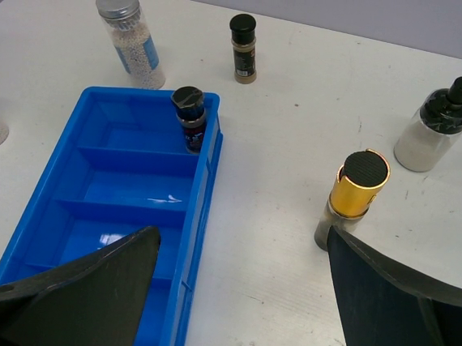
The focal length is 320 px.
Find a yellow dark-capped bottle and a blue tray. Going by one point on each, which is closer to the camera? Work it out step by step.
Yellow dark-capped bottle: pixel (357, 198), depth ≈ 28.8 cm
Blue tray: pixel (102, 203), depth ≈ 39.3 cm
Comparison: 28.8 < 39.3
Closer: yellow dark-capped bottle
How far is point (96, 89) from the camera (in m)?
0.452
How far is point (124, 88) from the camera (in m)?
0.452
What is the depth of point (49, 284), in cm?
8.0
